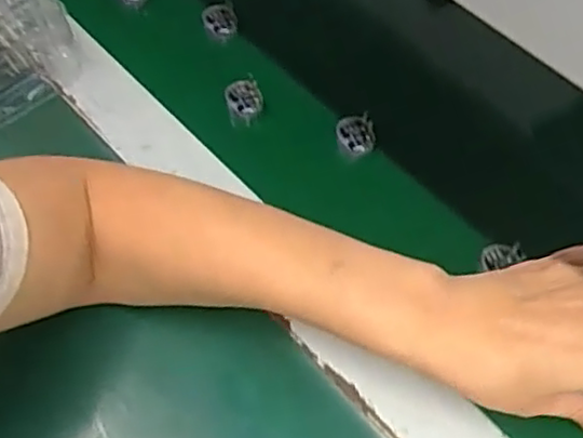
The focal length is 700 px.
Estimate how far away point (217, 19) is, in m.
0.56
